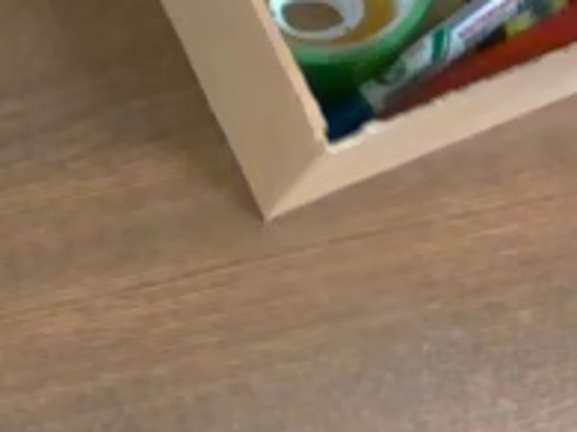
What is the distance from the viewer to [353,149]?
1.156 feet

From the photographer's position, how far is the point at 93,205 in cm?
41.2

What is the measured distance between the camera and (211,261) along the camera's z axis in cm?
41.4

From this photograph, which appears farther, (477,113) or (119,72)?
(119,72)

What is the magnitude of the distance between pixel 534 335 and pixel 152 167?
0.173 meters

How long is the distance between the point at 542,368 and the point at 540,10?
144 millimetres

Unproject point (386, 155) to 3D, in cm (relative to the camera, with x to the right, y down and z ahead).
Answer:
(3.6, -2.3, 40.3)

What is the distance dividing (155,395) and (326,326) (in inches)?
3.04

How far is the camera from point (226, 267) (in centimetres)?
41.5

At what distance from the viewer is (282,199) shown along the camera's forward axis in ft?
1.294

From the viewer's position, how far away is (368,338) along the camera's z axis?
41.7 centimetres

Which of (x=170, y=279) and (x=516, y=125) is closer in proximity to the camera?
(x=170, y=279)

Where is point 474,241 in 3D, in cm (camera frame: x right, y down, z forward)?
(7.5, 1.2, 43.7)

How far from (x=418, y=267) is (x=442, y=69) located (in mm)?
81

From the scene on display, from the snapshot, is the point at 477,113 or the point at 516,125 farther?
the point at 516,125

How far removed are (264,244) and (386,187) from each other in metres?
0.058

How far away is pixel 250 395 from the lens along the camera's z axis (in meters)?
0.401

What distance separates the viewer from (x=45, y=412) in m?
0.383

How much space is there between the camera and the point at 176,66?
0.436 metres

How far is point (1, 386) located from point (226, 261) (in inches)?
4.29

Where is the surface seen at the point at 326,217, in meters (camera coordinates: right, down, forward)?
(0.014, 0.001, 0.428)
